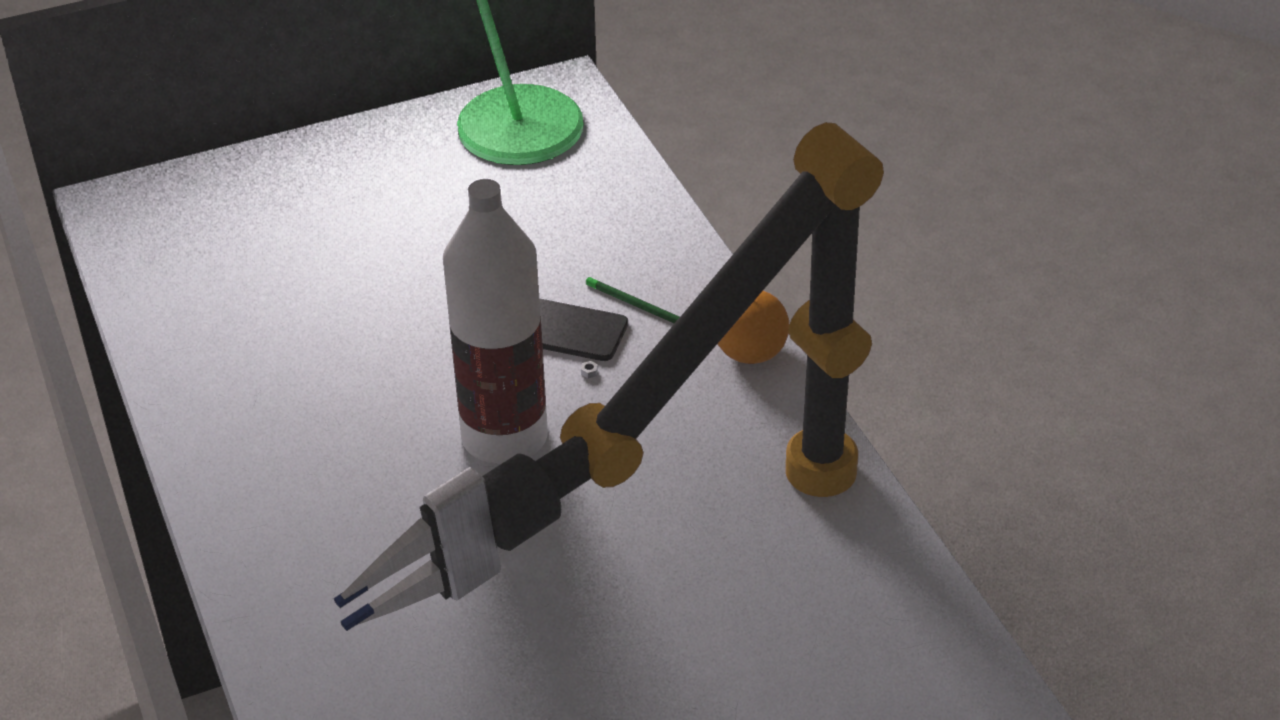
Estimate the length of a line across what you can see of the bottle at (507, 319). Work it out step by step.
Actual span: about 8.6 cm
Edges: (449, 324), (540, 317)
Apparent span = sqrt((540 - 449)^2 + (324 - 317)^2) = 91 px
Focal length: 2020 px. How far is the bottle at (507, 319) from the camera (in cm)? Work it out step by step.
Depth = focal length * actual span / apparent span = 2020 * 8.6 / 91 = 190.9 cm
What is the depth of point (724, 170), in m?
3.919
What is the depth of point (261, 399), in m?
2.084
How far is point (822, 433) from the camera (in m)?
1.928
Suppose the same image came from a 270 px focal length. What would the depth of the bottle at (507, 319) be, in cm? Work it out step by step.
Depth = focal length * actual span / apparent span = 270 * 8.6 / 91 = 25.5 cm
